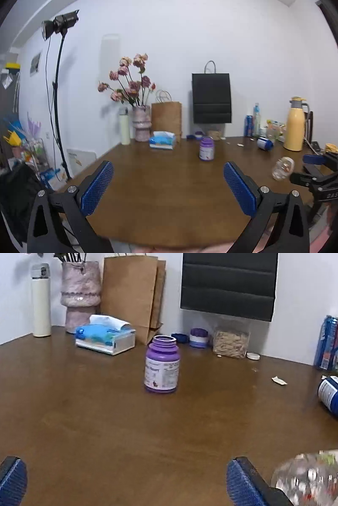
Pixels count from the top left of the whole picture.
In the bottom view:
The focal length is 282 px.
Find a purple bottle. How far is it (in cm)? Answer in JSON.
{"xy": [162, 366], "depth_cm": 50.2}
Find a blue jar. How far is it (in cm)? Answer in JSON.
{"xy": [337, 391], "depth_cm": 43.5}
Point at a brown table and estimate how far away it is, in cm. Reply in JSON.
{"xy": [131, 445], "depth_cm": 37.7}
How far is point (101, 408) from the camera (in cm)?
46.9
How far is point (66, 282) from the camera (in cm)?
84.3
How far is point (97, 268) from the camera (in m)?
0.851
